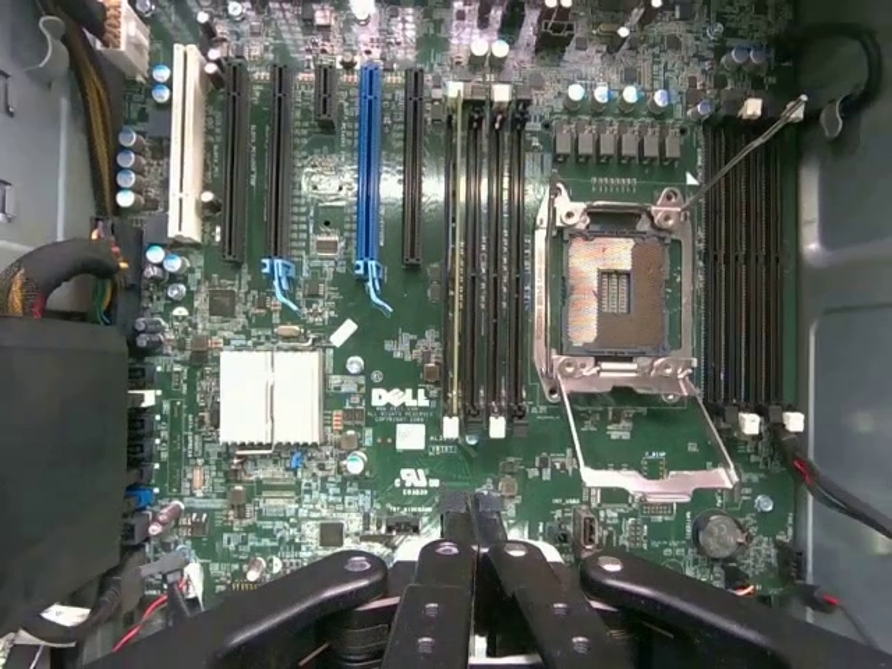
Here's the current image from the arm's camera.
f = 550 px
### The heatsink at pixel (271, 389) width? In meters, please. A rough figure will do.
0.04 m.

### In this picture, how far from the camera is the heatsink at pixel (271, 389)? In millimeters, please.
246 mm.

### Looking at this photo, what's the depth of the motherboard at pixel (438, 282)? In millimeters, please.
256 mm.

